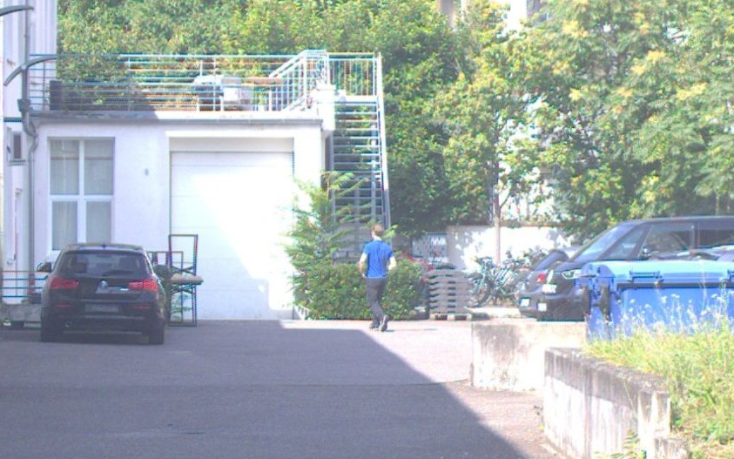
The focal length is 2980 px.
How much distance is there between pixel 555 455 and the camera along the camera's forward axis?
21.2 meters

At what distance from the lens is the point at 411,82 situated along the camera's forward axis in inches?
2733

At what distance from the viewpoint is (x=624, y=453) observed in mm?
17005

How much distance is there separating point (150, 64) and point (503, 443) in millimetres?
56701

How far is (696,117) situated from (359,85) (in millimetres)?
8612

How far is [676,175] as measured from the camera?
212 ft

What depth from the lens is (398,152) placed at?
6697 centimetres

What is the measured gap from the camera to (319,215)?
58.8 meters

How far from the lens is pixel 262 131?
191 feet

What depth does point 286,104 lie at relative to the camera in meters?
68.6

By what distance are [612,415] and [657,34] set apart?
45.8 m

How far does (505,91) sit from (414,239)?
7581 mm

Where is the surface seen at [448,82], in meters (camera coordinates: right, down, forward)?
(1.90, -3.41, 69.62)

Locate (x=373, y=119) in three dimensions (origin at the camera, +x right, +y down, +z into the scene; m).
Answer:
(0.16, -2.53, 69.17)

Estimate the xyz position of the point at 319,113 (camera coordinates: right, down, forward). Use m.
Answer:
(-0.92, -2.26, 58.41)

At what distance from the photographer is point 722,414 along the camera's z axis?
16.6m
